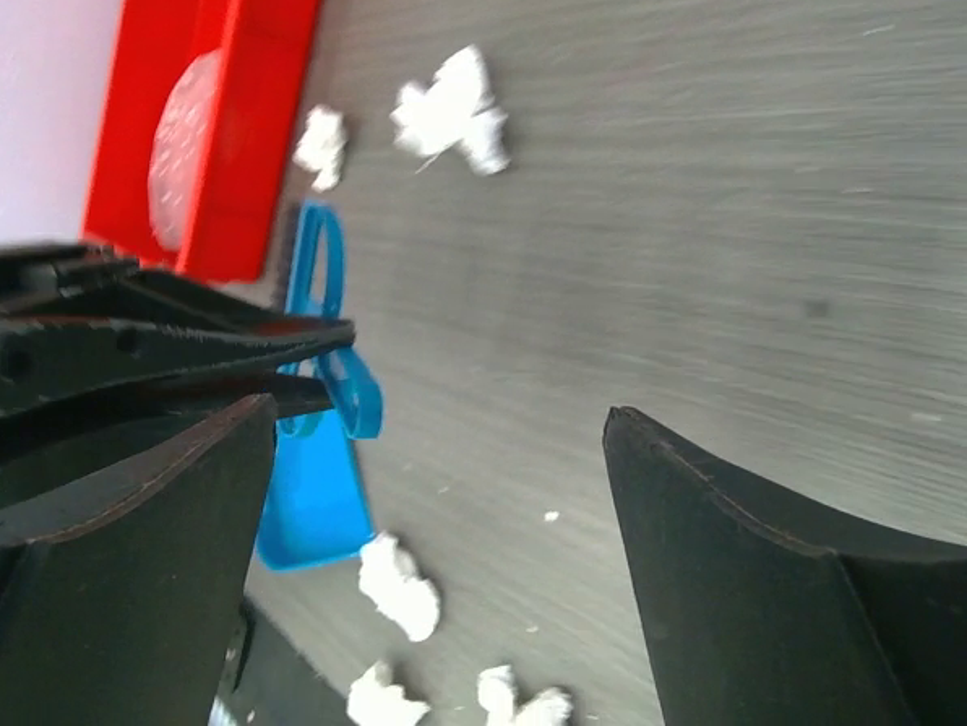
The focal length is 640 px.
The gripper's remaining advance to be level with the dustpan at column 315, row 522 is 0.115 m.
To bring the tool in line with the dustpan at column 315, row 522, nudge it left.
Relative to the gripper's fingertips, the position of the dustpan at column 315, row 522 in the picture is lower.
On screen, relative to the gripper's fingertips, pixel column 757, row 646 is lower.
